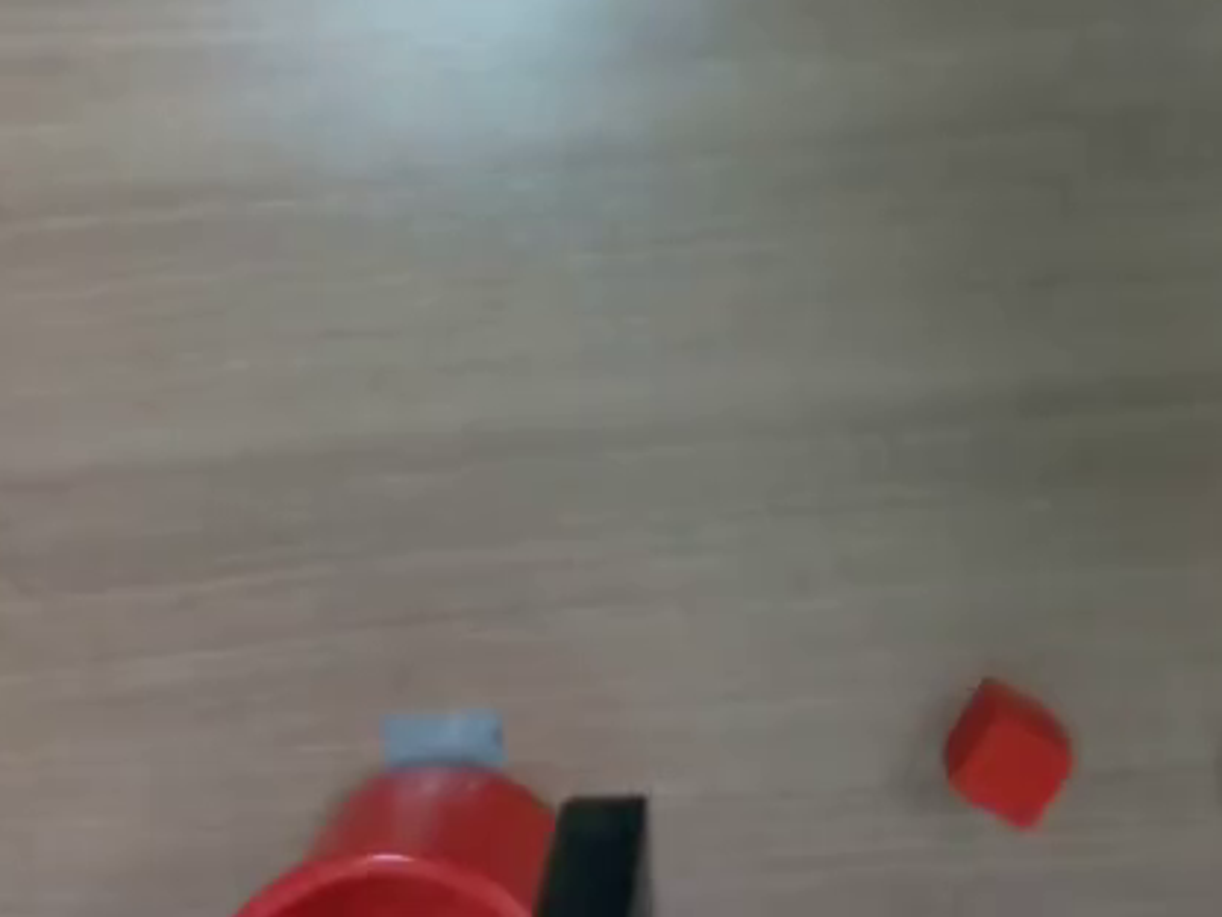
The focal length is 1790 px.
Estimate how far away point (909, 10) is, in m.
0.492
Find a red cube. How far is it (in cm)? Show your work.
Position in the image: (1009, 748)
Endpoints: (958, 723), (1058, 786)
Apparent size = √((1058 − 958)² + (786 − 723)²) = 118 px
Real size ≈ 3.1 cm
Depth = focal length × real size / apparent size = 1790 × 3.1 / 118 = 47.0 cm
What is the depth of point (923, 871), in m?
0.521
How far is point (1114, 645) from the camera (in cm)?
51.3
